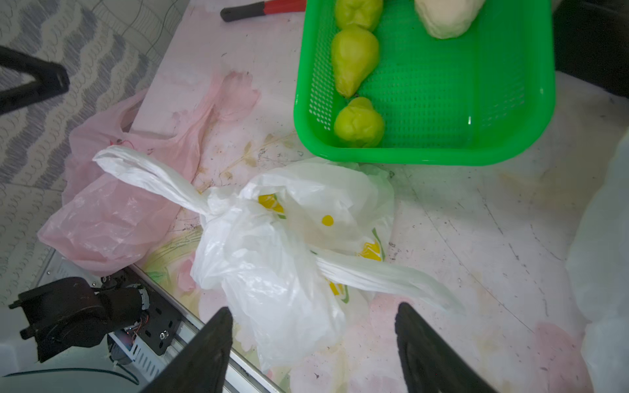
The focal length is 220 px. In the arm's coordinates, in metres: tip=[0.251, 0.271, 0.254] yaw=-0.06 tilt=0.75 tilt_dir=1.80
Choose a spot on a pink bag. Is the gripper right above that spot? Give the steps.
Pink bag: pixel (112, 220)
Where the gripper would land: (340, 288)
Offset right in the picture ≈ -0.354 m
Offset up in the picture ≈ 0.068 m
Picture right, in the arm's axes = (cos(yaw), sin(yaw)) = (cos(-0.06), sin(-0.06)) = (0.998, -0.060)
Picture up, in the arm's axes = (-sin(yaw), cos(yaw)) = (0.060, 0.998)
Move = offset right · picture right + offset up · picture up = -0.354 · (0.998, -0.060) + 0.068 · (0.060, 0.998) = (-0.349, 0.089) m
Target = tip + move = (0.251, 0.271) + (-0.349, 0.089) = (-0.098, 0.360) m
Length of the move = √((-0.349)² + 0.089²) = 0.360 m
Lined up (within 0.02 m)? 0.360 ≥ 0.02, so no
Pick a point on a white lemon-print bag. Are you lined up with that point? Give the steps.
White lemon-print bag: pixel (295, 236)
Where the gripper would land: (340, 288)
Offset right in the picture ≈ -0.030 m
Offset up in the picture ≈ 0.036 m
Picture right, in the arm's axes = (cos(yaw), sin(yaw)) = (cos(-0.06), sin(-0.06)) = (0.998, -0.060)
Picture up, in the arm's axes = (-sin(yaw), cos(yaw)) = (0.060, 0.998)
Move = offset right · picture right + offset up · picture up = -0.030 · (0.998, -0.060) + 0.036 · (0.060, 0.998) = (-0.028, 0.038) m
Target = tip + move = (0.251, 0.271) + (-0.028, 0.038) = (0.223, 0.309) m
Length of the move = √((-0.028)² + 0.038²) = 0.047 m
Lined up (within 0.02 m)? 0.047 ≥ 0.02, so no
